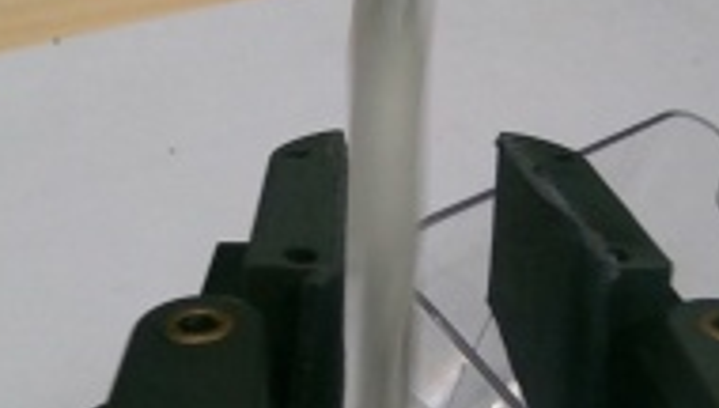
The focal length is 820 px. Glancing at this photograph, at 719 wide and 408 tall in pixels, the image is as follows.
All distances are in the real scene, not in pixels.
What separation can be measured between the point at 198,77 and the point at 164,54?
19mm

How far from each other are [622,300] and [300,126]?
0.242 m

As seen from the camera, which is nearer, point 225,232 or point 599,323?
point 599,323

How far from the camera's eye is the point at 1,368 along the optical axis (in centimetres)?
22.2

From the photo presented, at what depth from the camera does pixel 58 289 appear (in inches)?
9.56

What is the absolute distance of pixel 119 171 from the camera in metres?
0.279

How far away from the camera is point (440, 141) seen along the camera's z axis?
1.052 ft

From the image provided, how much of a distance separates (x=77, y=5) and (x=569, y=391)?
0.348 m

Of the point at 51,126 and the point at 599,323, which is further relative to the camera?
the point at 51,126

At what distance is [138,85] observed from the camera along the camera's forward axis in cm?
31.4

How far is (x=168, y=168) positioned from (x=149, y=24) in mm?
87

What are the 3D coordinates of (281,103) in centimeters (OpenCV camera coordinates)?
(-3.0, -3.9, 32.0)

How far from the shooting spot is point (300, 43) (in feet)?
1.147

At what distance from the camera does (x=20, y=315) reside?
23.4cm

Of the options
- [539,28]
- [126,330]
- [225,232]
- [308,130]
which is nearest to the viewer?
[126,330]

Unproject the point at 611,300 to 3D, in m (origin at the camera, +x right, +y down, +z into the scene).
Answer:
(0.024, 0.009, 0.079)

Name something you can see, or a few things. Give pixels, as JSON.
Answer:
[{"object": "rod", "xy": [384, 122]}, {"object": "box", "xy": [713, 213]}]

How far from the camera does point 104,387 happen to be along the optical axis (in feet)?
0.731
